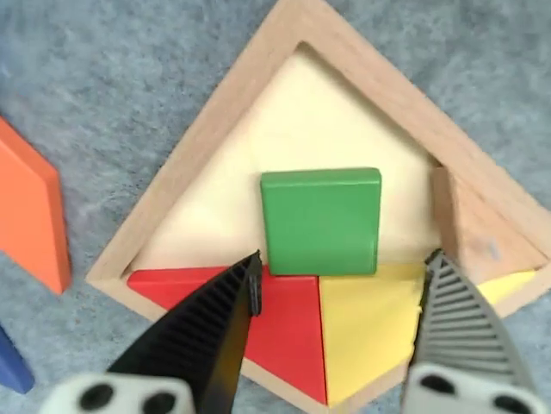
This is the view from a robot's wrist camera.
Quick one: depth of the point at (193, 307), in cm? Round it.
Roughly 10 centimeters.

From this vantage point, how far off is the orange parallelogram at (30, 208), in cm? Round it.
The orange parallelogram at (30, 208) sits about 13 centimeters away.

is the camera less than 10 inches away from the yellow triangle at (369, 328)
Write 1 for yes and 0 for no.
1

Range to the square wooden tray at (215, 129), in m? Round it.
Depth: 0.11 meters.

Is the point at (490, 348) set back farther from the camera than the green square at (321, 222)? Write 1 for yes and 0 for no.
0

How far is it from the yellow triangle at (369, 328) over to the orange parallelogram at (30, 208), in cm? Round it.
Around 12 centimeters.

